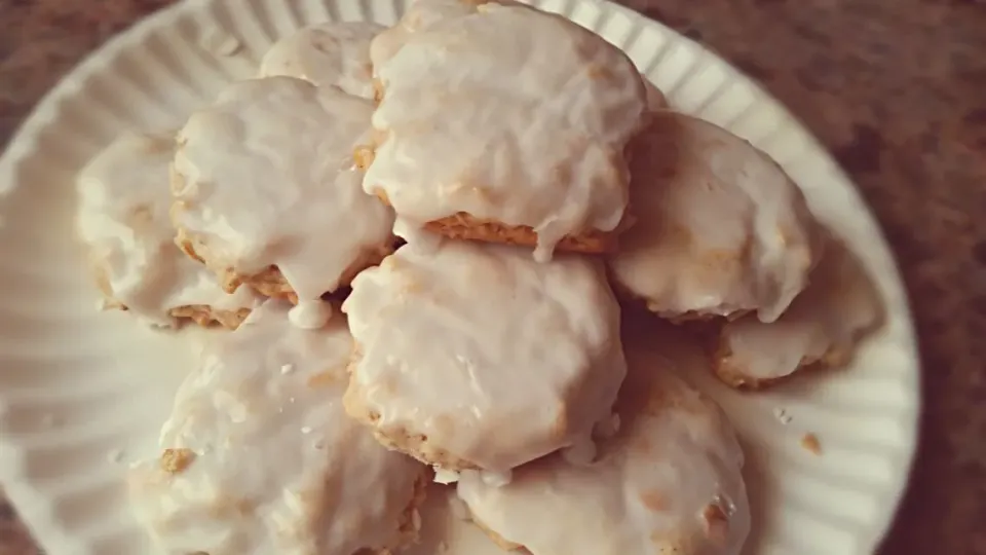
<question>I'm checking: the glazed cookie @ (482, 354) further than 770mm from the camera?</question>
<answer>No.</answer>
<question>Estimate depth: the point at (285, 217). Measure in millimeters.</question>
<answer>357mm.</answer>
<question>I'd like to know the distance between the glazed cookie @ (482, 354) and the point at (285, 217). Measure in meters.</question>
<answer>0.059m.</answer>
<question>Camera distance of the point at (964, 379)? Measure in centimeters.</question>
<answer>44.9cm.</answer>
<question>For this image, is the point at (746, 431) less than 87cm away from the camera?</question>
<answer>Yes.</answer>
